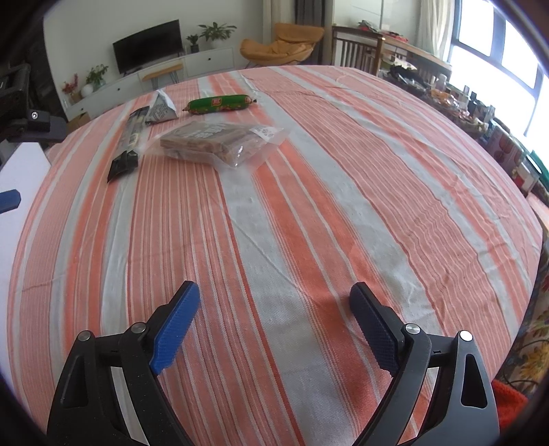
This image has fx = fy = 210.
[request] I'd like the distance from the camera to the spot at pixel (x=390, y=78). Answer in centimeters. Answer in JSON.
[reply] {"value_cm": 56.2}
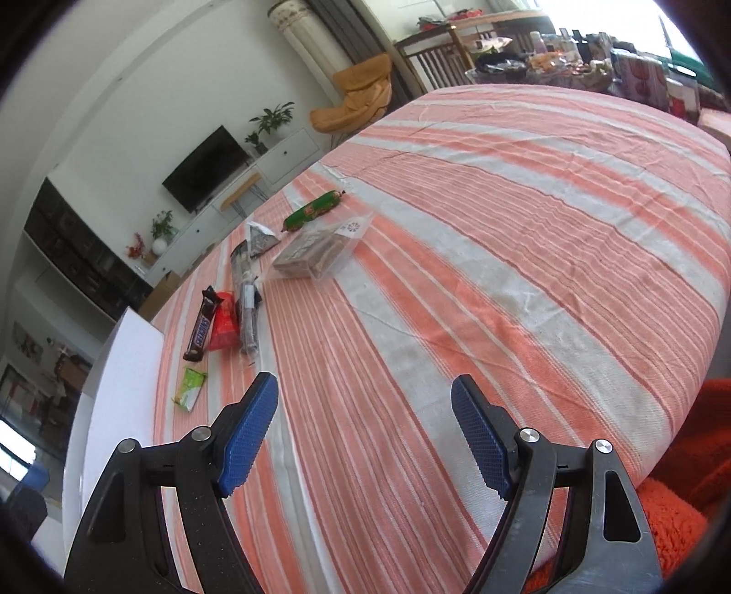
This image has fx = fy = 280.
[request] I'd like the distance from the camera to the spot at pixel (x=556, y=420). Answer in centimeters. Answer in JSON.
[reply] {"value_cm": 10.6}
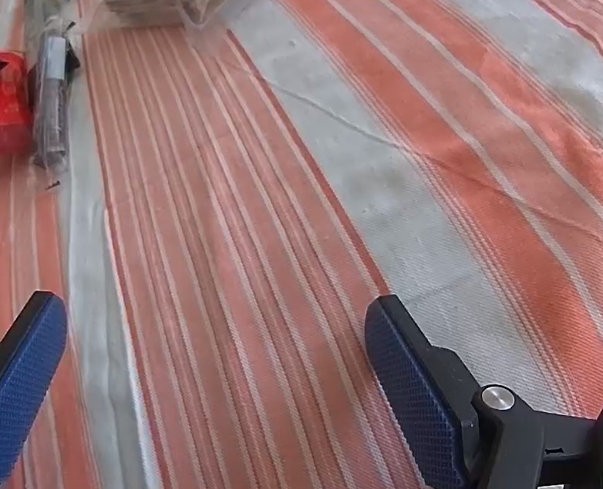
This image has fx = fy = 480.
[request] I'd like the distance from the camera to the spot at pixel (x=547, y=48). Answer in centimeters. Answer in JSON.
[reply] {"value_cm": 14.4}
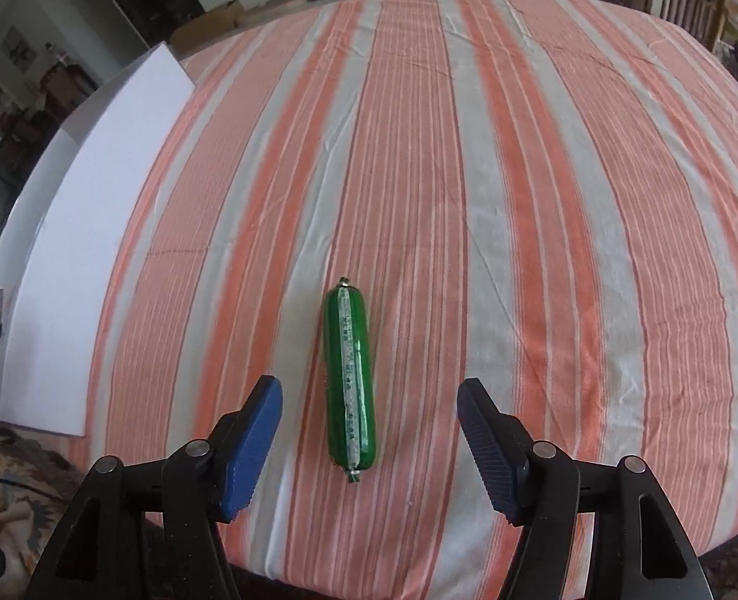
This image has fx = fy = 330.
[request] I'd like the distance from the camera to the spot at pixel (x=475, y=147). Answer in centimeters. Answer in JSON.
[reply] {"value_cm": 22.2}
